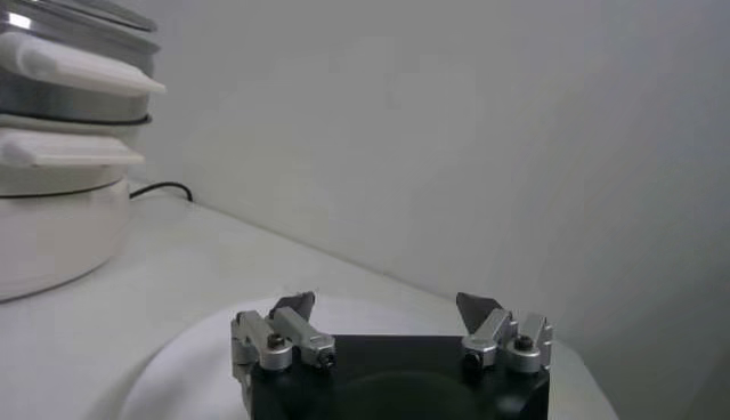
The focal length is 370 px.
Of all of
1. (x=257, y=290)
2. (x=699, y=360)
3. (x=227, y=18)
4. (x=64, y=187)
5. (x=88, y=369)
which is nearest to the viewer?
(x=88, y=369)

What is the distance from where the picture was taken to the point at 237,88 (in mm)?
577

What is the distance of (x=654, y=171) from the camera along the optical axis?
44.9 cm

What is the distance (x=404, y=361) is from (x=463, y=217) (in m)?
0.393

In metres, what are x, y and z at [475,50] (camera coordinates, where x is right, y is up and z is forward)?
(0.135, 0.205, 0.476)

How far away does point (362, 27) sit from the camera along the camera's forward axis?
0.516 meters

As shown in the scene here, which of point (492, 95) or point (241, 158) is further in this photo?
point (241, 158)

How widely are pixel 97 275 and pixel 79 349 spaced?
0.356 feet

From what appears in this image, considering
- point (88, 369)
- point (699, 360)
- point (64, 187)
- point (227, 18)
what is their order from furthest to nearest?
point (227, 18) > point (699, 360) > point (64, 187) > point (88, 369)

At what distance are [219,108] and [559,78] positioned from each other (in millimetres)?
489

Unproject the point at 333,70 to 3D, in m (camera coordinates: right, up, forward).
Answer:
(-0.051, 0.202, 0.535)

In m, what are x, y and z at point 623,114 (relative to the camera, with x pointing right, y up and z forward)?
(0.306, 0.117, 0.446)

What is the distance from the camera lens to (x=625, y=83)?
1.441 ft

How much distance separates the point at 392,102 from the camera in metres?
0.516

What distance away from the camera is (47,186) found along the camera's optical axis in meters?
0.276

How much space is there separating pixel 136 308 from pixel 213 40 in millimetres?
432

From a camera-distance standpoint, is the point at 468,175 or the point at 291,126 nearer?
the point at 468,175

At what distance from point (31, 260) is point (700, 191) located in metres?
0.675

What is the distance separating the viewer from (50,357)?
25.5 centimetres

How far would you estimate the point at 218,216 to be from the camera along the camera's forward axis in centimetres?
60.1

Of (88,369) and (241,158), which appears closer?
(88,369)

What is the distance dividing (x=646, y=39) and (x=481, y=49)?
0.182 m

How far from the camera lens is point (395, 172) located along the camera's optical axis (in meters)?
0.533
